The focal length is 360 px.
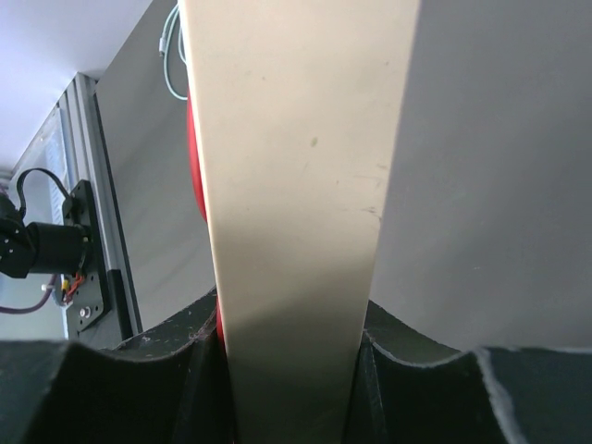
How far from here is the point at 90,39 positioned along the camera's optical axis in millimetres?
550

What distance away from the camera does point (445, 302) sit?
209 millimetres

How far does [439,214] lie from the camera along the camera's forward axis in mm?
218

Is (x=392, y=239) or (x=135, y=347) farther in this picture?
(x=392, y=239)

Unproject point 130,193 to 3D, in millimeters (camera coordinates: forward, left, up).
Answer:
(438, 200, 38)

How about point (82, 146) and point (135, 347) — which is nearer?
point (135, 347)

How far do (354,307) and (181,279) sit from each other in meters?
0.308

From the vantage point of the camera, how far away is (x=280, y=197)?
0.065 metres

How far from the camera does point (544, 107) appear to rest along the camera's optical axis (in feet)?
0.631

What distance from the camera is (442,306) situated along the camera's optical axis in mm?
210

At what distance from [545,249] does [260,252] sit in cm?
17.6

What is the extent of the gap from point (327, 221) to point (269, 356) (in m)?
0.039

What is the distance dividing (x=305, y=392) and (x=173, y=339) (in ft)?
0.120

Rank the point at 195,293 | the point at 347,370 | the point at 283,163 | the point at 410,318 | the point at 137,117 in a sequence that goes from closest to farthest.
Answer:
1. the point at 283,163
2. the point at 347,370
3. the point at 410,318
4. the point at 195,293
5. the point at 137,117

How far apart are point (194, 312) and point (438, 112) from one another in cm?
19.7

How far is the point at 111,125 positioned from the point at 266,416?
50.4cm

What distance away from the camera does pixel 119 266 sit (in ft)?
1.468

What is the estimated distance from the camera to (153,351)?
7.3 centimetres

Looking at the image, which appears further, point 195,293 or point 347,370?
point 195,293

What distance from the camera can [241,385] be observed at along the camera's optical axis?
9.2cm

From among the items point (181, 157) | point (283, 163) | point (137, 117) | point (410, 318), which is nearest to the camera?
point (283, 163)

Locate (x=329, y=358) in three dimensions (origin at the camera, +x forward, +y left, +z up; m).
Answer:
(0.086, -0.008, -0.032)

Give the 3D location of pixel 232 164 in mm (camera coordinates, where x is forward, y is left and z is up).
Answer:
(62, 11, 10)
